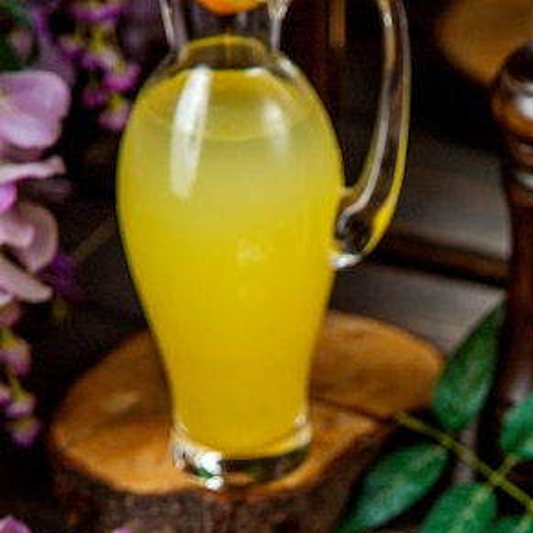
the yellow juice maximum length:
7.1 inches.
the yellow juice camera distance:
45.0 inches.
the yellow juice span across:
3.5 inches.
